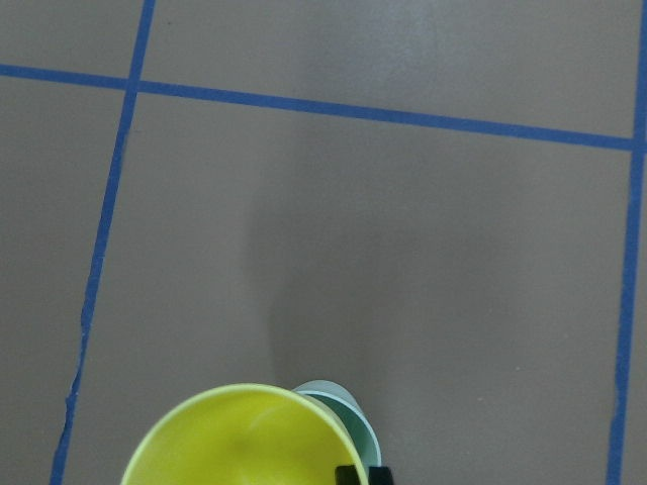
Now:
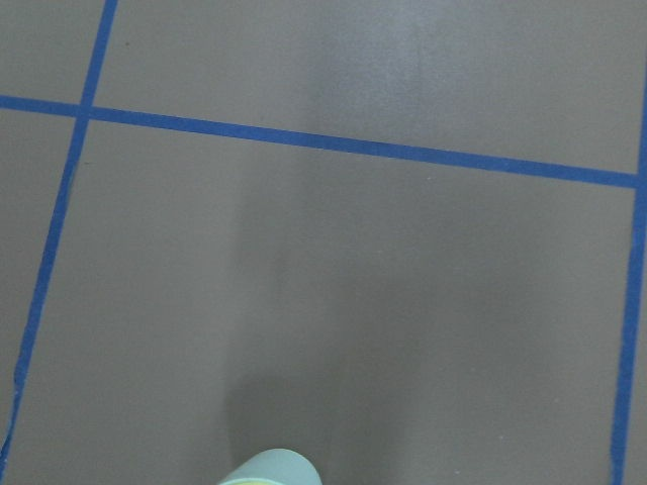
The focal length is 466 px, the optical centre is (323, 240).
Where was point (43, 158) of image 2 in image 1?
[98, 127]
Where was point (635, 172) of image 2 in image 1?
[631, 136]
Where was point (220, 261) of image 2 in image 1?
[259, 218]
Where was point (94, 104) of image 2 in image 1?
[141, 78]
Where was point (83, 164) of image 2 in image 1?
[134, 132]
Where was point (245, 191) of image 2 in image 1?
[280, 156]
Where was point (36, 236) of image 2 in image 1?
[95, 198]
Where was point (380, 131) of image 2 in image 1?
[401, 101]
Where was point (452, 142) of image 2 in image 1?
[465, 111]
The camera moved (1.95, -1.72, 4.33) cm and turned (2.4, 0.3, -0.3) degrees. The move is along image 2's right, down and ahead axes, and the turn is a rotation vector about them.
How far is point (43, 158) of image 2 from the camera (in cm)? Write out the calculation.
Same point in image 1: (98, 127)
Lens distortion: small
Corrected for the turn = (98, 127) rotated by (-2.4, -0.3, 0.3) degrees = (98, 146)
Shift in x = 98 - 43 = 55 px
Pixels from centre = 98 - 323 = -225 px
Depth = (focal length * move right - pixels from centre * move ahead) / shift = (466 * 1.95 - (-225) * 4.33) / 55 = (908.7 - (-974.25)) / 55 = 1882.95 / 55 = 34.2 cm
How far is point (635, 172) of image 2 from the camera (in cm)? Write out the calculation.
Same point in image 1: (631, 136)
Lens distortion: small
Corrected for the turn = (631, 136) rotated by (-2.4, -0.3, 0.3) degrees = (625, 158)
Shift in y = 158 - 172 = -14 px
Pixels from centre = 158 - 240 = -82 px
Depth = (focal length * move down - pixels from centre * move ahead) / shift = (466 * (-1.72) - (-82) * 4.33) / (-14) = (-801.52 - (-355.06)) / (-14) = -446.46 / (-14) = 31.9 cm
